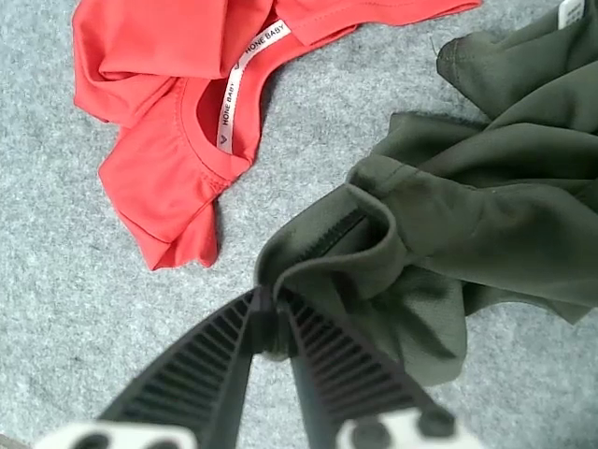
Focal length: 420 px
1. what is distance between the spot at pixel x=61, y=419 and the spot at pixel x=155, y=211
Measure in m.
0.177 m
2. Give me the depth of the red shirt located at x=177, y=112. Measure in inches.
9.5 in
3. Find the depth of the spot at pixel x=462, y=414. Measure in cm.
22.9 cm
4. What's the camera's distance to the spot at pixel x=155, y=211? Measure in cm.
25.5 cm
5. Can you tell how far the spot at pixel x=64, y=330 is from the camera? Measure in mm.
303 mm
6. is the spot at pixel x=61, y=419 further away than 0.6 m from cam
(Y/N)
N
